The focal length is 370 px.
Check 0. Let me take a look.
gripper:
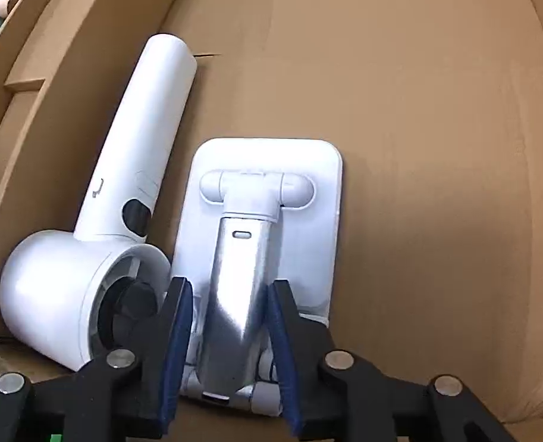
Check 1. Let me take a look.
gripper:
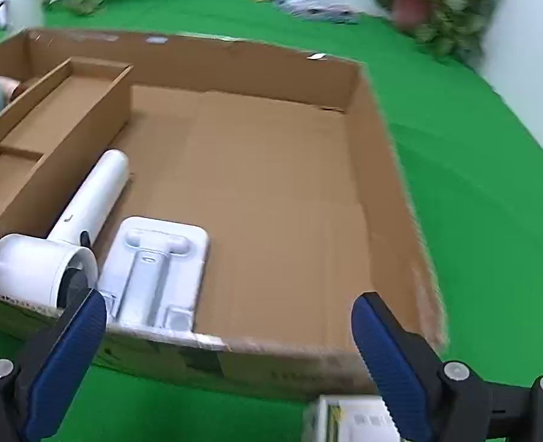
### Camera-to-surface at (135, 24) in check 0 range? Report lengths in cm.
17.3 centimeters

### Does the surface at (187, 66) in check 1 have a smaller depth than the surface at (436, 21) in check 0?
no

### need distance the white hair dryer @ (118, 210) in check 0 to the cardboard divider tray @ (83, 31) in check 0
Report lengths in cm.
8.9 centimeters

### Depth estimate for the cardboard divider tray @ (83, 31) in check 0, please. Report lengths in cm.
13.6 centimeters

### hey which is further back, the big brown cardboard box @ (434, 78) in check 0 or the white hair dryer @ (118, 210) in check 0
the big brown cardboard box

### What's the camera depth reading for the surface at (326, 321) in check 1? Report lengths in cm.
23.9 centimeters

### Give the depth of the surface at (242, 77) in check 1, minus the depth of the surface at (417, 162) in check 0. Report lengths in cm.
26.5 centimeters

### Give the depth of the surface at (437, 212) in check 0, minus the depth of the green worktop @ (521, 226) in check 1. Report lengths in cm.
-22.2 centimeters

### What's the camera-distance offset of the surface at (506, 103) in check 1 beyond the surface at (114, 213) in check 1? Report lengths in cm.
40.8 centimeters

